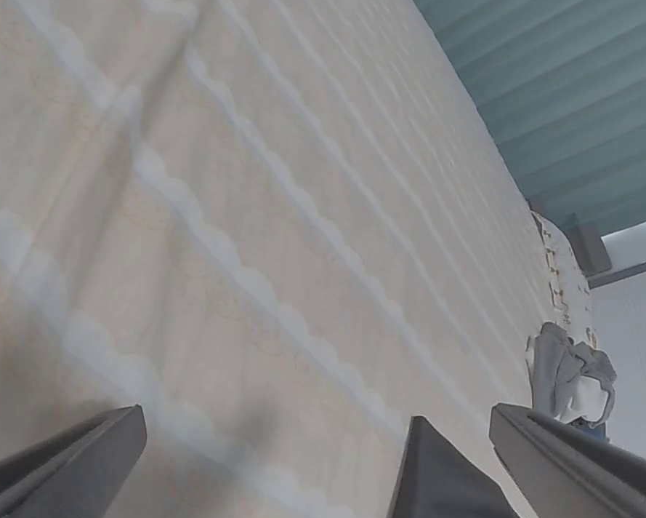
which one closer to camera, the surface at (x=214, y=311) or the surface at (x=331, y=383)? the surface at (x=214, y=311)
Find the depth of the surface at (x=364, y=409). Measure in cm. Roughly is fine. 23 centimeters
Work out how far the surface at (x=596, y=64) is from the camera's viewpoint. Measure in cm. Roughly is fine. 121 centimeters
How far into the scene is the surface at (x=104, y=43), counting from the camera? Measure in cm. Roughly is fine. 15 centimeters
